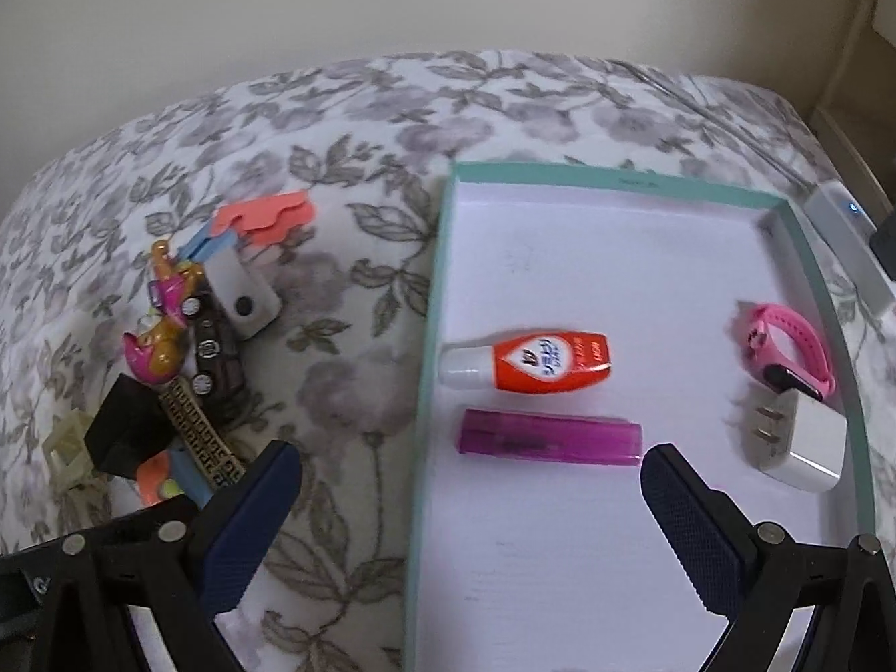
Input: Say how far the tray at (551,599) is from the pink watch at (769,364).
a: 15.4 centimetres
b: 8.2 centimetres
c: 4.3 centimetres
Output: a: 15.4 centimetres
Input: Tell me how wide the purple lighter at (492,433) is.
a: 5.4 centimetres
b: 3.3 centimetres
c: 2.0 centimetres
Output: c: 2.0 centimetres
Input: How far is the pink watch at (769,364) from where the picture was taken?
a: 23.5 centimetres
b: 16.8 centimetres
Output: b: 16.8 centimetres
